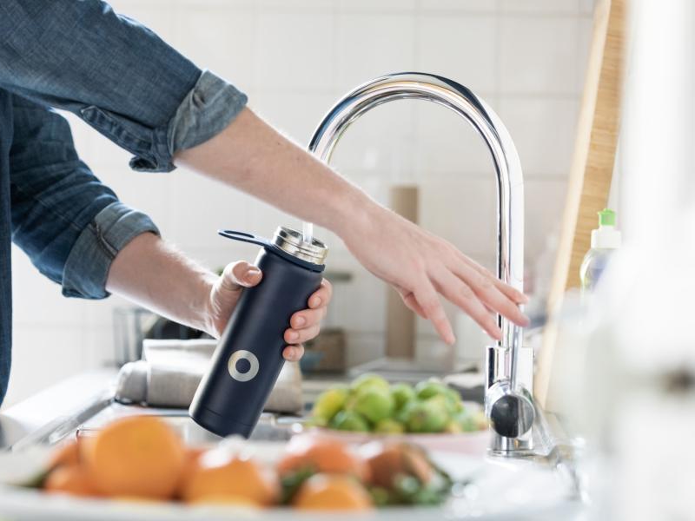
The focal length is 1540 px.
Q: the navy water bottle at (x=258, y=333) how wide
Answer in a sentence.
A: The navy water bottle at (x=258, y=333) is approximately 0.07 meters in width.
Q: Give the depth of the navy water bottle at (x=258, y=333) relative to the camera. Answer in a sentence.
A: The picture puts the navy water bottle at (x=258, y=333) at a depth of 1.70 meters.
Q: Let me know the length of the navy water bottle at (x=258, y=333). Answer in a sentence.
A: The physical length of the navy water bottle at (x=258, y=333) comes to roughly 0.24 meters.
